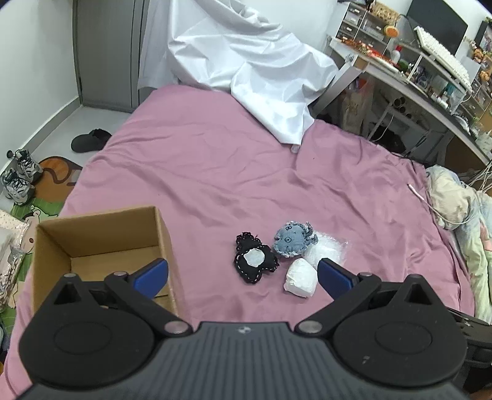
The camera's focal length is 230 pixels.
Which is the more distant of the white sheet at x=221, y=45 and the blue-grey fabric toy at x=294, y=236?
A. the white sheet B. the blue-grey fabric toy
A. the white sheet
